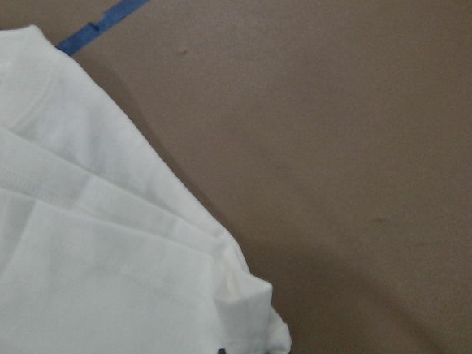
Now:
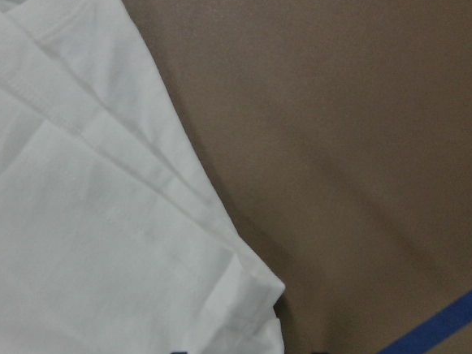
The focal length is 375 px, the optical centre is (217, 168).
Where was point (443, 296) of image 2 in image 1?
out of view
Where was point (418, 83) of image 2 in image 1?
out of view
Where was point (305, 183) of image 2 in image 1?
out of view
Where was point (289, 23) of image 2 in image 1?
out of view
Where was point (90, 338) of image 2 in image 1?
out of view
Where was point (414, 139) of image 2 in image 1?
out of view
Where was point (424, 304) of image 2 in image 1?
out of view
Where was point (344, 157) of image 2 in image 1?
out of view
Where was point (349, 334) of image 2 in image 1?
out of view
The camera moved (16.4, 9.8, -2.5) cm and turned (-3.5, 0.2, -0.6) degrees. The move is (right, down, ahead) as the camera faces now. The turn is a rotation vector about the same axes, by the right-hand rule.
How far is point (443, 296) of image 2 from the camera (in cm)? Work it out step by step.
In image 1: out of view, so can't triangulate
Depth by eye ≈ 15.5 cm
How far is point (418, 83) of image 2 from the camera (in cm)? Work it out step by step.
In image 1: out of view, so can't triangulate
Depth by eye ≈ 16.7 cm
